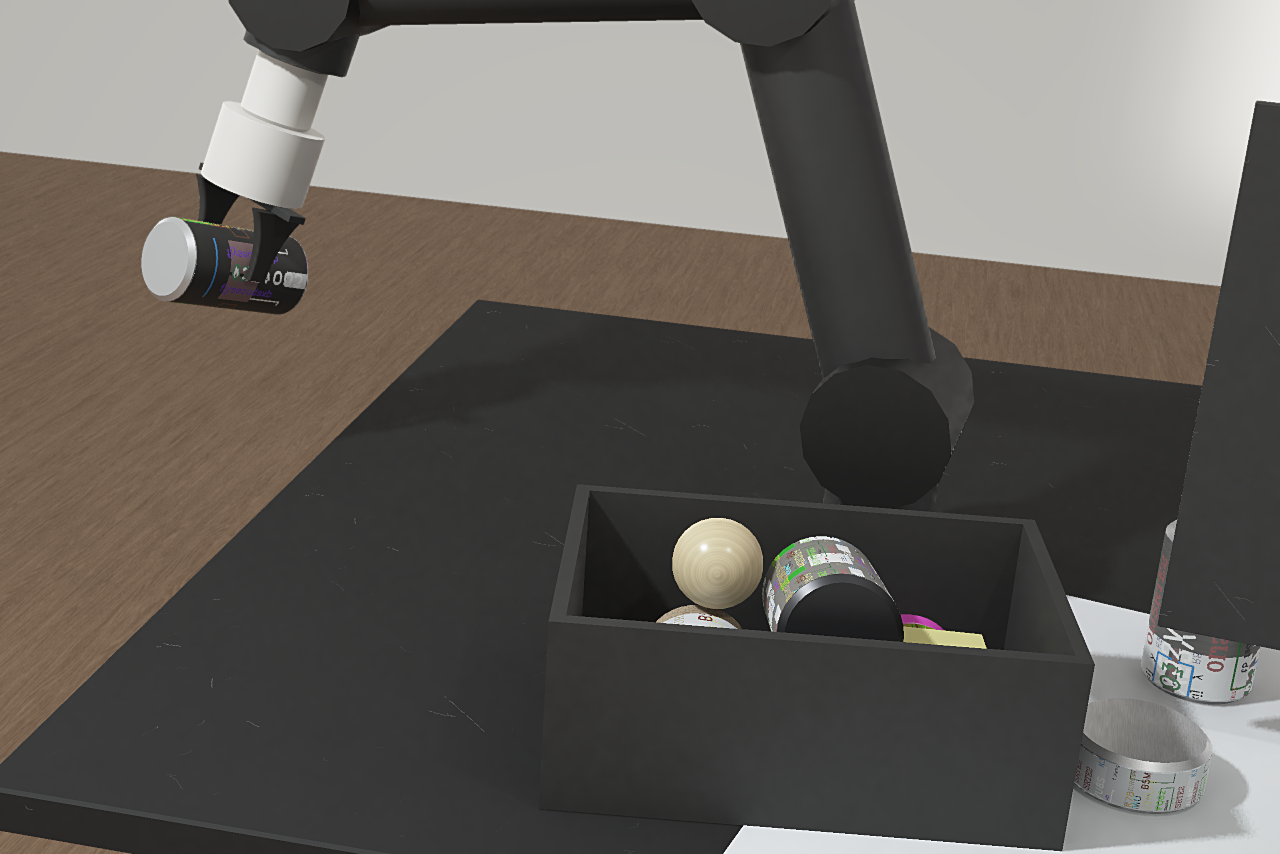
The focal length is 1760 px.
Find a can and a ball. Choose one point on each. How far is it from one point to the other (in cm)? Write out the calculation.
Can: pixel (1142, 756), depth ≈ 104.3 cm
Ball: pixel (717, 563), depth ≈ 107.0 cm
Offset in the image plane ≈ 27.4 cm
Depth offset = 107.0 - 104.3 = 2.7 cm
Straight-line distance = sqrt(offset in the image plane^2 + depth offset^2) = sqrt(27.4^2 + 2.7^2) = 27.5 cm
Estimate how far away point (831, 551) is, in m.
1.072
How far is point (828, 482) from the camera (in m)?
1.257
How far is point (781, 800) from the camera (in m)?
1.003
